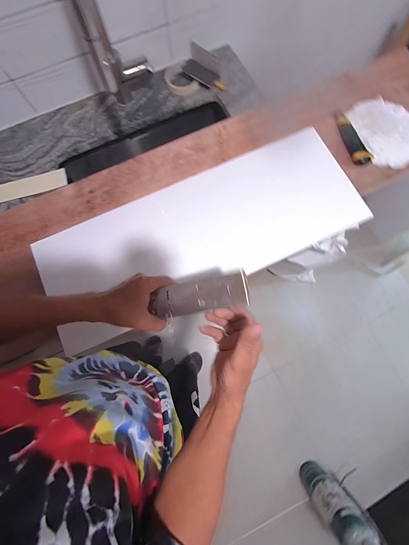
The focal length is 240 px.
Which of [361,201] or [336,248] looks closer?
[361,201]

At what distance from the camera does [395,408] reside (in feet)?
4.29

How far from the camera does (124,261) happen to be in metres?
0.54

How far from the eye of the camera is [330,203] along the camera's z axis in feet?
1.82

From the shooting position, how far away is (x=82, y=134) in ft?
2.07

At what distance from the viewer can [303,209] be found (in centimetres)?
55.8

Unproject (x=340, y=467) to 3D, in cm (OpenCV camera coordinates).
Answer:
(66.8, 95.9, 117.3)

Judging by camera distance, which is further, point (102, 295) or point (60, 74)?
point (60, 74)

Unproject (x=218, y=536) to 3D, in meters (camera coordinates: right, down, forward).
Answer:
(0.071, 1.322, 1.197)

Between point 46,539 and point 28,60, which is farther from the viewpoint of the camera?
point 28,60

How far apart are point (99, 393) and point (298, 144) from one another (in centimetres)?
65.6

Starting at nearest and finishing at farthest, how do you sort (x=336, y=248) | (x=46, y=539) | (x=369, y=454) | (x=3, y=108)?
(x=46, y=539), (x=3, y=108), (x=336, y=248), (x=369, y=454)

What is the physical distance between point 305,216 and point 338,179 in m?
0.12

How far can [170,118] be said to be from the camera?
0.68m

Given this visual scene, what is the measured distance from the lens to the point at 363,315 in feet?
4.85

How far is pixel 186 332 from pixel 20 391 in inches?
43.36

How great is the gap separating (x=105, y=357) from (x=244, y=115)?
673 mm

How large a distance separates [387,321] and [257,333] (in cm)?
152.7

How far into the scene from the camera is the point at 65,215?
22.07 inches

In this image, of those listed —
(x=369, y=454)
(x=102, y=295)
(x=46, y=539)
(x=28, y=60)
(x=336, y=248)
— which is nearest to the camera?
(x=46, y=539)

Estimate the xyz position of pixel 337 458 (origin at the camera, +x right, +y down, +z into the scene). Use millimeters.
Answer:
(679, 954, 1221)

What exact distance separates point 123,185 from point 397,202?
4.184 ft

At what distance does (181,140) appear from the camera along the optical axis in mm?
602
